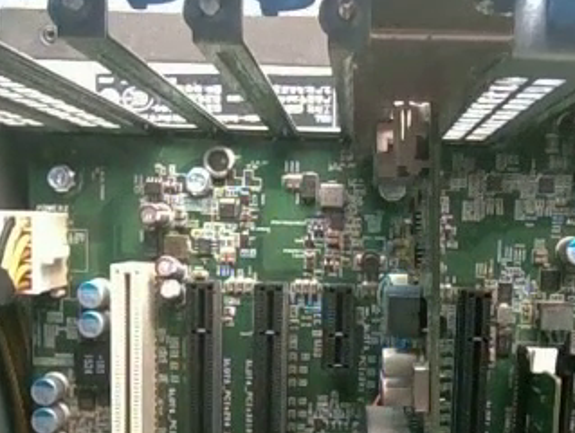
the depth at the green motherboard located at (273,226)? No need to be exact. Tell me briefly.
22 cm from the camera.

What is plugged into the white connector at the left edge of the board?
A bundle of yellowish wires

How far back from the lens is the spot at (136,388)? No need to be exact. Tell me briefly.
The camera is 21 cm from the spot at (136,388).

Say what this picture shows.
It shows a close view of a green circuit board with expansion slots and small components, mounted inside a metal computer case.

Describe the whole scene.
The inside of a computer is seen up close, with a green circuit board filling most of the view. Long slots, one of them white and others black, stand on the board among round capacitors and many tiny parts. Metal brackets and vented panels of the case run along the top.

